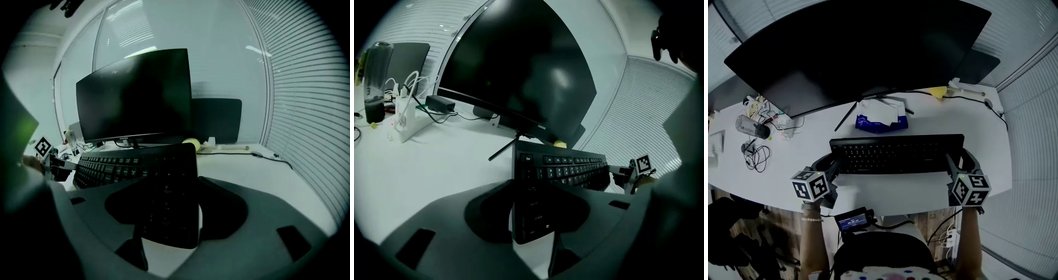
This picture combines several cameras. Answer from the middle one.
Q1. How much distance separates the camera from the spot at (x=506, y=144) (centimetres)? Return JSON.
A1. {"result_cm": 26.9}

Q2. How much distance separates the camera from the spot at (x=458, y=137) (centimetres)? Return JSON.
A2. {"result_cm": 19.1}

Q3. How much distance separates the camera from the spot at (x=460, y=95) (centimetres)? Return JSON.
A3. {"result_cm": 12.7}

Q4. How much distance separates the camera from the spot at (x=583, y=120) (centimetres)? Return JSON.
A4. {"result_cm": 65.1}

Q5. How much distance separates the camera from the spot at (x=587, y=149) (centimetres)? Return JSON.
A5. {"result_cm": 79.5}

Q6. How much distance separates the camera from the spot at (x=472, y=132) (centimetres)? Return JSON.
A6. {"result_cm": 24.9}

